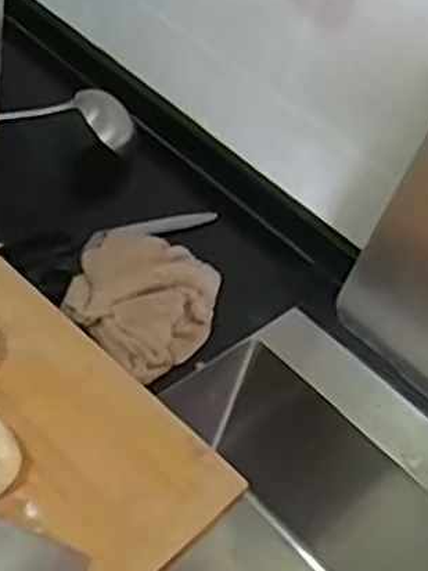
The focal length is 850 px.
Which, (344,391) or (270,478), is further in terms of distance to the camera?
(270,478)

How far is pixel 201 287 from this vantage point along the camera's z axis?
774 mm

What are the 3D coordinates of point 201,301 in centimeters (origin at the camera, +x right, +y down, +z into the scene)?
(-1.2, 1.4, 76.1)

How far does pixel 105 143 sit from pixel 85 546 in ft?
1.469

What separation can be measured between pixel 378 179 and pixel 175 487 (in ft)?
1.126

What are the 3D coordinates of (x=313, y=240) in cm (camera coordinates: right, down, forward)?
(9.8, -4.5, 85.7)

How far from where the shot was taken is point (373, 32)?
751 mm

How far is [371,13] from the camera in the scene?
0.742 metres

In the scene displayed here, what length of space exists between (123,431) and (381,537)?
0.967 feet

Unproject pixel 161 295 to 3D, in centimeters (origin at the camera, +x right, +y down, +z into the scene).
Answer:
(-4.6, 0.9, 73.9)

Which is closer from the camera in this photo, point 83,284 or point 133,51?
point 83,284

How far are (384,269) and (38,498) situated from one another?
364mm

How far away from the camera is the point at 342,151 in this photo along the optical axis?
32.58 inches

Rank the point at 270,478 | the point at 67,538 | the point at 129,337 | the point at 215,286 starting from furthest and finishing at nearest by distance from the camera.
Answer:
the point at 270,478 → the point at 215,286 → the point at 129,337 → the point at 67,538

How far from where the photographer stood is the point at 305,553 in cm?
82.7

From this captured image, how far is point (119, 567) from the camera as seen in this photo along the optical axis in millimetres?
586

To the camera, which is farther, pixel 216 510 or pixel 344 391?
pixel 344 391

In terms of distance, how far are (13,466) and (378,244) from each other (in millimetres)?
373

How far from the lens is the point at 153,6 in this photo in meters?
0.895

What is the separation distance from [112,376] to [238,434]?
29.5 centimetres

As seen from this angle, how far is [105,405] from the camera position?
0.665 meters

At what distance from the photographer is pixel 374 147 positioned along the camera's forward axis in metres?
0.801

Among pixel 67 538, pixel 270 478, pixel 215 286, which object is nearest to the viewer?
pixel 67 538
